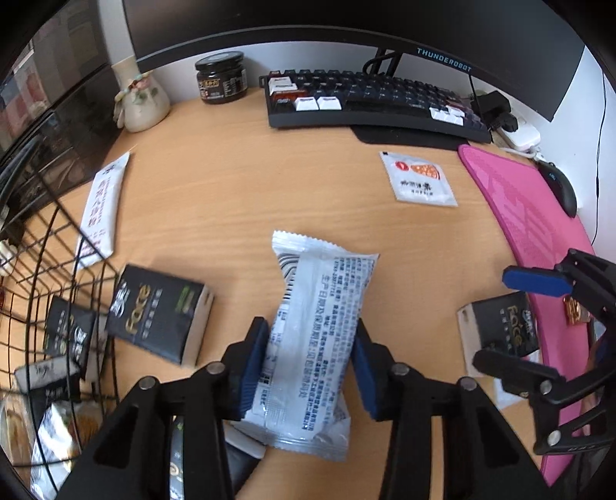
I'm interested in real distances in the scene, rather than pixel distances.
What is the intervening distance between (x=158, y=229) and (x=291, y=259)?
0.115 meters

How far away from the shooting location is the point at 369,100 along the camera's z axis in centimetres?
20.7

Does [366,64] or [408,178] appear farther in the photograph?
[366,64]

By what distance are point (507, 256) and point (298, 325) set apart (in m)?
0.198

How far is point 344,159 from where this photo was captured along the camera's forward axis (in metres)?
0.193

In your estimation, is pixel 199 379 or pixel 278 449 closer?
pixel 199 379

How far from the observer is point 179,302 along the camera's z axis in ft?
0.363

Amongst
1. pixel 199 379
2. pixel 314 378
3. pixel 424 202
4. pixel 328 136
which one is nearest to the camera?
pixel 199 379

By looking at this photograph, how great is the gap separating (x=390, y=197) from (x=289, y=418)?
0.167 m

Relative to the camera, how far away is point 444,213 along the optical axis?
0.564 ft

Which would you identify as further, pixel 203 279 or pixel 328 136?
pixel 328 136

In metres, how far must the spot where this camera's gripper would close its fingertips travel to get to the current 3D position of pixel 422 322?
0.074

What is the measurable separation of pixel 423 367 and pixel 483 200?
180 millimetres

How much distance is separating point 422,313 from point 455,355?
3.8 centimetres

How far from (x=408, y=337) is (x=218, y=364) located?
0.107 m

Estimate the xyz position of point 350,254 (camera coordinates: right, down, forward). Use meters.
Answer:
(0.024, -0.004, 0.125)

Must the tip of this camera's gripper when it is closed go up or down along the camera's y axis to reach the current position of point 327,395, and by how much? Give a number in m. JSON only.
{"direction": "down", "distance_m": 0.024}

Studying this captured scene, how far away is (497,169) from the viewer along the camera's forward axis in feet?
0.692

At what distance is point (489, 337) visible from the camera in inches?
4.07

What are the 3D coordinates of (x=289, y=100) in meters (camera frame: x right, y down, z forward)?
(-0.016, -0.165, 0.201)

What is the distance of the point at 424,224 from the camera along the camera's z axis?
165mm

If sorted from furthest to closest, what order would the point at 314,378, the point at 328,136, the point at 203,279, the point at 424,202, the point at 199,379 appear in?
the point at 328,136 → the point at 424,202 → the point at 203,279 → the point at 314,378 → the point at 199,379

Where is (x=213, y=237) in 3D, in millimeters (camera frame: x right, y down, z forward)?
(-63, -16, 153)

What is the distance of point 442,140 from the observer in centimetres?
22.2

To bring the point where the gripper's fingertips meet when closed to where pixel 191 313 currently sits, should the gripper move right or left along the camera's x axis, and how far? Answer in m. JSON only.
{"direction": "left", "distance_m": 0.058}

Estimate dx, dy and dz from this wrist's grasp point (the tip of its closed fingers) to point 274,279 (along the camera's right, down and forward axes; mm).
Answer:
(-18, -24, 11)

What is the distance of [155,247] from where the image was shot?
0.149m
